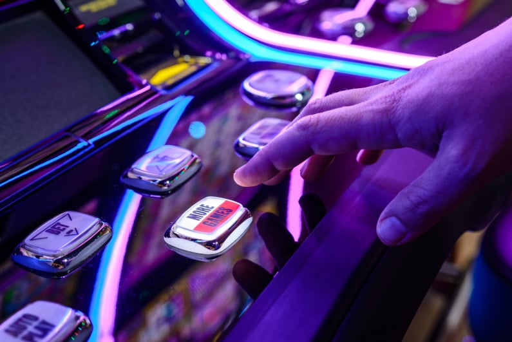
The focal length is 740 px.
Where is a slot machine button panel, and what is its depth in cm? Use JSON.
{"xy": [161, 171], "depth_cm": 38.1}
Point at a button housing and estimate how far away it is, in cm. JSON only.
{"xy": [62, 245], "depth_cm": 33.4}
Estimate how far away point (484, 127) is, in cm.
35.8
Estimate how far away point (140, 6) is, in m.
0.505
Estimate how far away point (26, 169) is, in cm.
38.0
